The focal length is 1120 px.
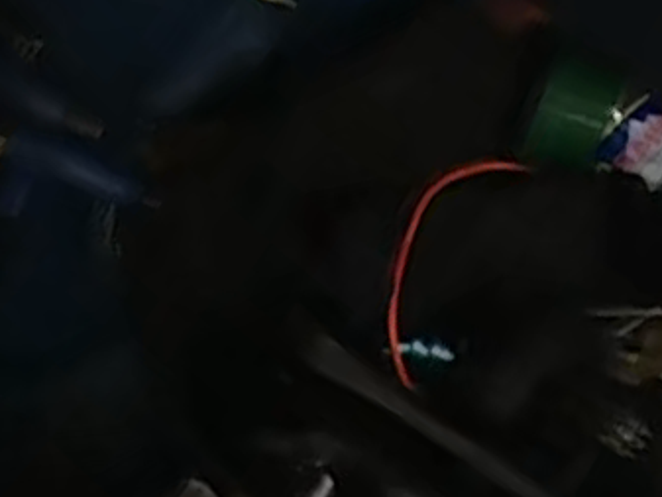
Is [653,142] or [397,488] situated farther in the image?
[653,142]

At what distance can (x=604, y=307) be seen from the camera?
77.6cm

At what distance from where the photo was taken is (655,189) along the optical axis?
2.597 feet

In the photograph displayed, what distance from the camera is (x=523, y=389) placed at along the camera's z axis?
655 mm

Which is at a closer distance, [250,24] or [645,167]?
[250,24]

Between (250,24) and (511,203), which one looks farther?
(511,203)

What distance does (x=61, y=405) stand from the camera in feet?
2.227

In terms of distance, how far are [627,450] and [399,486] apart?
0.431ft

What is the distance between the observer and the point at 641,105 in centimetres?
79.3

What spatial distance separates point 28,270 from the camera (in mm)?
651

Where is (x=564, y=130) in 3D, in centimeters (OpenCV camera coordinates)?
(16.7, -8.4, 79.7)

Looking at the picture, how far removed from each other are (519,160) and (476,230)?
7.8cm

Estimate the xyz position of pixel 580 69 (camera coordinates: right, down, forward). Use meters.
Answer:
(0.180, -0.129, 0.804)

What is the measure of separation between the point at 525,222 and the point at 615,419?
0.633ft

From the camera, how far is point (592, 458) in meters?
0.628

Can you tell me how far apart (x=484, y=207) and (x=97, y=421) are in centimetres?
29.8

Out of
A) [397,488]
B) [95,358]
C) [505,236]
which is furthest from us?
[505,236]

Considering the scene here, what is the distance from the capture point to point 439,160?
31.25 inches

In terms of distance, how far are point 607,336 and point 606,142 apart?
0.138 meters

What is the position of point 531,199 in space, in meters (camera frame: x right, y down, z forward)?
(0.142, -0.035, 0.792)

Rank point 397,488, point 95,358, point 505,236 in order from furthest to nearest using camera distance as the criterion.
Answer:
1. point 505,236
2. point 95,358
3. point 397,488

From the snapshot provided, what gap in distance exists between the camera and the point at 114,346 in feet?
2.213

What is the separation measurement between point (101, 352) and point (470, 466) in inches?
9.09
